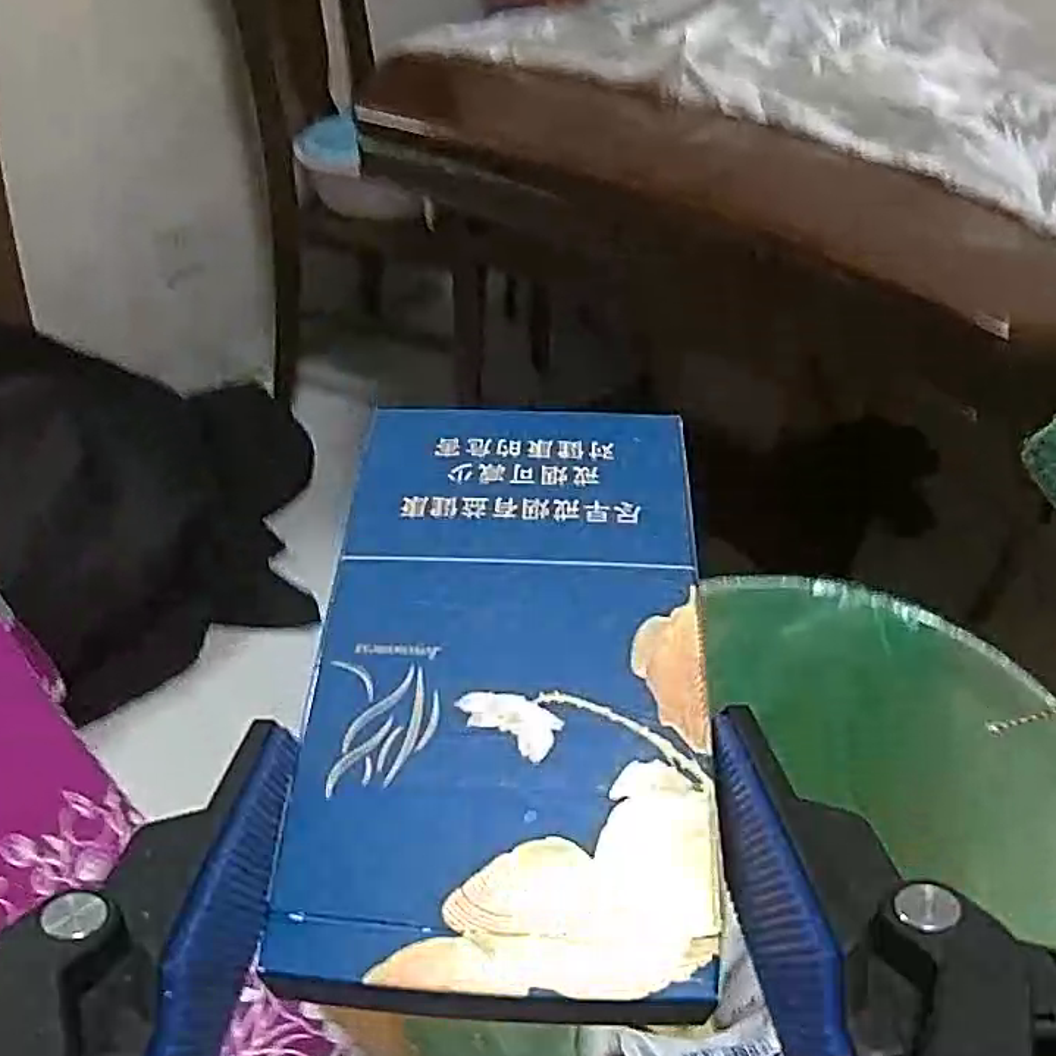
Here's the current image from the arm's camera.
A gripper closing on the blue carton needs an opening of about 5.3 cm.
Going straight from the green bin at (874, 701) to the blue carton at (498, 826) covers 27.7 cm.
In this photo, of the blue carton and the green bin, the one closer to the camera is the blue carton.
